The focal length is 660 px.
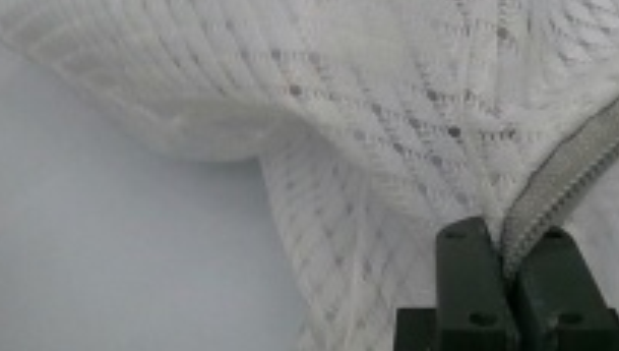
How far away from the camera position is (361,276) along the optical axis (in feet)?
0.49

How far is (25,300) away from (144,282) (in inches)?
1.46

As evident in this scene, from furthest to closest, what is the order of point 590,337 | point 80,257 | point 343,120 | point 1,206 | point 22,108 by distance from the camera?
point 22,108 → point 1,206 → point 80,257 → point 343,120 → point 590,337

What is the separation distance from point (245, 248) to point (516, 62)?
89 mm

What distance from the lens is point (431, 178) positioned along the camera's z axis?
0.13m

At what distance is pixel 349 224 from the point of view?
16.4 centimetres

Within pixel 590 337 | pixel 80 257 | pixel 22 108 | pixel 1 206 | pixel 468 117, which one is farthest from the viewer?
pixel 22 108

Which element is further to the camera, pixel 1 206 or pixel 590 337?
pixel 1 206

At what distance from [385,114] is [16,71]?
0.19m

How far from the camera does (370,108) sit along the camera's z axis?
0.469 ft

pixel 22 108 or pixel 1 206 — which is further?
pixel 22 108

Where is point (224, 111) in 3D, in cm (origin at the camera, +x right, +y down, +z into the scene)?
(-2.0, -1.6, 17.5)

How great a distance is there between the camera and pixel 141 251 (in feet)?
0.64

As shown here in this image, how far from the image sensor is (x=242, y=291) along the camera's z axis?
0.569 ft

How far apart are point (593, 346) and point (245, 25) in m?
0.12

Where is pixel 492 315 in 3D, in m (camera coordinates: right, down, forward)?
(0.022, 0.017, 0.077)

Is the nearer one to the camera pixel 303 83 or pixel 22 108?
pixel 303 83

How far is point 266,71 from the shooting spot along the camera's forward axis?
6.20 inches

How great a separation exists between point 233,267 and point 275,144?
34mm

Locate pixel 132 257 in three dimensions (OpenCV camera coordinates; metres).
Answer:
(-0.048, 0.024, 0.195)

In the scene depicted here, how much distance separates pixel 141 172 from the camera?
218mm

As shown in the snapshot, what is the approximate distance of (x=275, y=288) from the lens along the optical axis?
17.1cm

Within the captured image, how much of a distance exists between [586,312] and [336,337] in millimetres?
79
